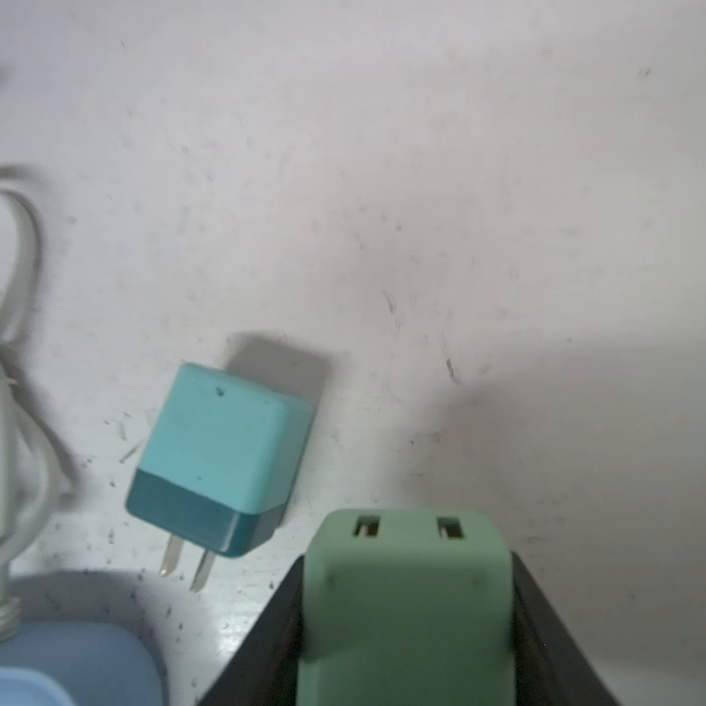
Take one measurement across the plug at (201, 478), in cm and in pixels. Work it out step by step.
Real size ≈ 4.4 cm
Opposite edges: (140, 457), (284, 508)
Apparent size = √((284 - 140)² + (508 - 457)²) = 153 px
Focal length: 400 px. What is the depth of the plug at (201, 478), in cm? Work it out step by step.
Distance = focal length · real size / apparent size = 400 · 4.4 / 153 = 11.5 cm
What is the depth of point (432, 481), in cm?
13.1
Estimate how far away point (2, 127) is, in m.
0.178
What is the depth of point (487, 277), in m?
0.138
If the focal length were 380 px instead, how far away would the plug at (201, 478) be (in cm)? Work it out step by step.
Distance = focal length · real size / apparent size = 380 · 4.4 / 153 = 10.9 cm
